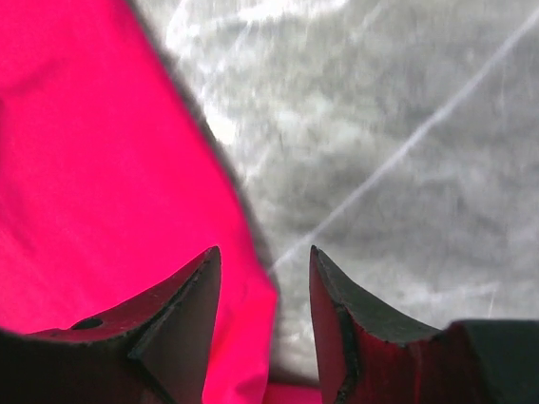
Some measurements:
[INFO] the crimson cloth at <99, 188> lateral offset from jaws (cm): left: 8.0
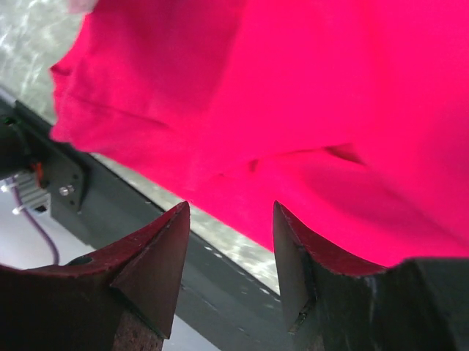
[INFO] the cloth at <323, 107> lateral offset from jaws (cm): right: 5.4
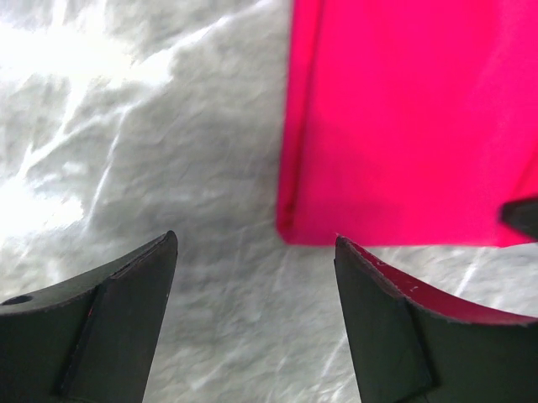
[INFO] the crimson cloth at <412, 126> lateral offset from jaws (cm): right: 9.2
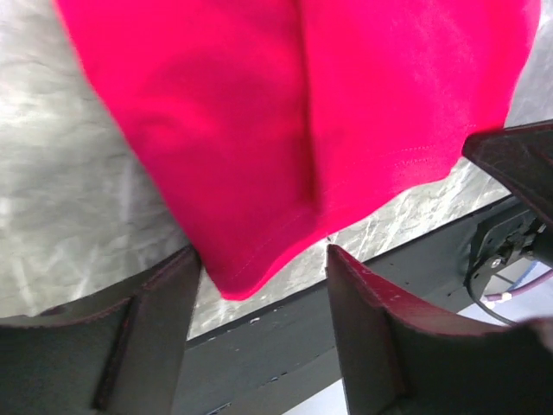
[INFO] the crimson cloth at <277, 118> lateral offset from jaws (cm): right: 0.6
